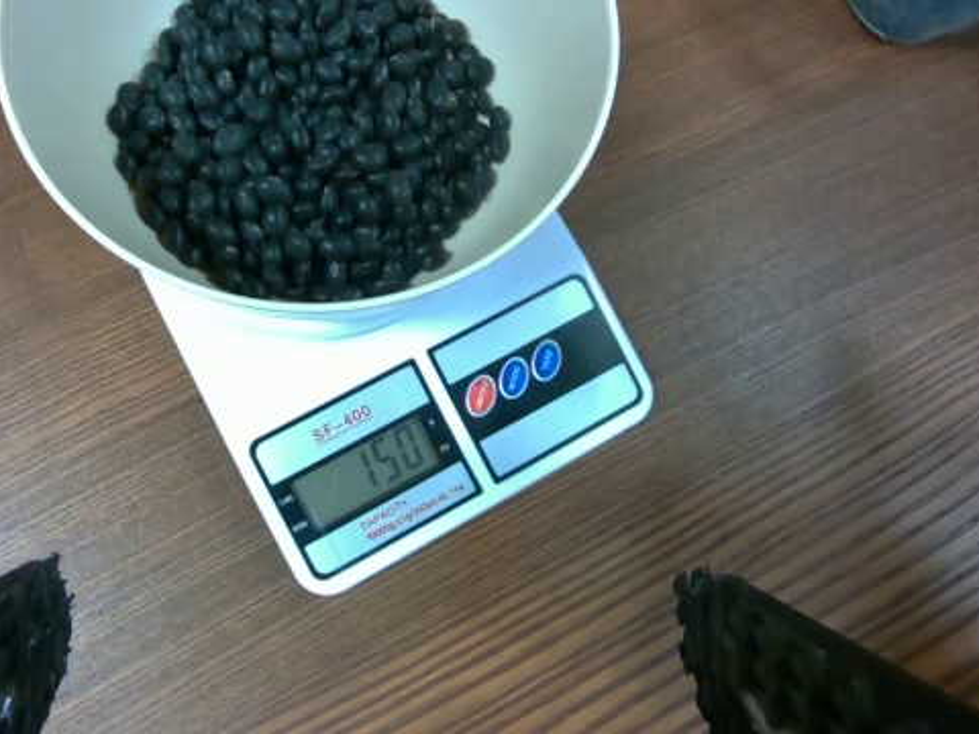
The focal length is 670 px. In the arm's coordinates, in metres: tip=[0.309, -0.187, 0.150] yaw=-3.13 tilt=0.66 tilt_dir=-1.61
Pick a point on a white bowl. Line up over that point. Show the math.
White bowl: at (70, 43)
Going straight down, the gripper lands at: (371, 545)
Gap right in the image ≈ -0.095 m
Gap up in the image ≈ 0.150 m
Image right, in the arm's axes = (cos(yaw), sin(yaw)) = (cos(-3.13), sin(-3.13)) = (-1.000, -0.012)
Image up, in the arm's axes = (-sin(yaw), cos(yaw)) = (0.012, -1.000)
Move = gap right × image right + gap up × image up = -0.095 × (-1.000, -0.012) + 0.150 × (0.012, -1.000) = (0.097, -0.149) m
Goal = tip + move = (0.309, -0.187) + (0.097, -0.149) = (0.406, -0.336) m
Length of the move = √(0.097² + (-0.149)²) = 0.178 m
Lined up before moving (within 0.02 m)? 0.178 ≥ 0.02, so no
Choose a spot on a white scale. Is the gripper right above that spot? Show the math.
White scale: at (392, 425)
Going straight down, the gripper lands at: (371, 545)
Gap right in the image ≈ 0.006 m
Gap up in the image ≈ 0.043 m
Image right, in the arm's axes = (cos(yaw), sin(yaw)) = (cos(-3.13), sin(-3.13)) = (-1.000, -0.012)
Image up, in the arm's axes = (-sin(yaw), cos(yaw)) = (0.012, -1.000)
Move = gap right × image right + gap up × image up = 0.006 × (-1.000, -0.012) + 0.043 × (0.012, -1.000) = (-0.005, -0.043) m
Goal = tip + move = (0.309, -0.187) + (-0.005, -0.043) = (0.304, -0.230) m
Length of the move = √((-0.005)² + (-0.043)²) = 0.043 m
Lined up (within 0.02 m)? 0.043 ≥ 0.02, so no
